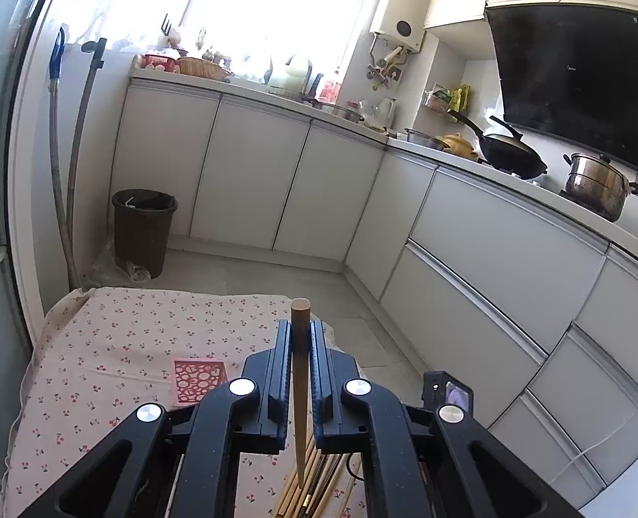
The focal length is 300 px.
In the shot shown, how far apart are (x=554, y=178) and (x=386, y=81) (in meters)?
1.24

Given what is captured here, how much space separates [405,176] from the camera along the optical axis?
4.045 feet

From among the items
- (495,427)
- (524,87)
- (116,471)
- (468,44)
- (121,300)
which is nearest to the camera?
(116,471)

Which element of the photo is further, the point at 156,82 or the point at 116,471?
the point at 156,82

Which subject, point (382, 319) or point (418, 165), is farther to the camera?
point (382, 319)

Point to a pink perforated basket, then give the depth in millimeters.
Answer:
(198, 378), 345 millimeters

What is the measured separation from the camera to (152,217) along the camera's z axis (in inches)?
35.46

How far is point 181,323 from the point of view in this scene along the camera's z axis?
530mm

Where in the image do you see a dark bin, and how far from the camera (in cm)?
(143,231), 90.8 cm

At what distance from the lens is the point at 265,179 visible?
4.142 ft

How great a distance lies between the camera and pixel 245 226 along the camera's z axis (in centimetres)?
134.1

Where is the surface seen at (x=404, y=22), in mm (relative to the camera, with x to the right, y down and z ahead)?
(570, -1503, 1404)

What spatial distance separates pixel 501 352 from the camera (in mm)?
723

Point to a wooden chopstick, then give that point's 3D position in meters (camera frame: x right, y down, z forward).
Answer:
(300, 376), at (-0.008, 0.052, 0.126)

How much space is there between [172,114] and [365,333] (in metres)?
1.21

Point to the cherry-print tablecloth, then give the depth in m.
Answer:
(109,352), 0.399 m

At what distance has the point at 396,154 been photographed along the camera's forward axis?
130.2 centimetres

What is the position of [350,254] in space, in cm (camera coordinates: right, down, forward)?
(16.4, -2.4, 157.4)

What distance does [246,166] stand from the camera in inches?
47.49

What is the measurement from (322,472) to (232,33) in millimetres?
2061

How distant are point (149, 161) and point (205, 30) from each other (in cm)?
103.6
